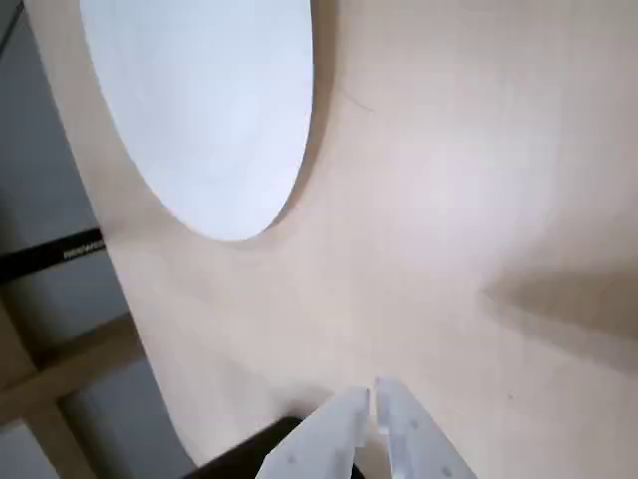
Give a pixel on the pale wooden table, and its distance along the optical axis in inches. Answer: x=449, y=181, 3.9 in
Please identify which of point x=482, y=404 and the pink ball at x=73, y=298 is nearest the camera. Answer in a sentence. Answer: I don't see any pink ball in this image.
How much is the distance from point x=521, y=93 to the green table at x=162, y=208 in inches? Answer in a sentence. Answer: This photo doesn't show any green table.
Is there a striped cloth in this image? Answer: nope
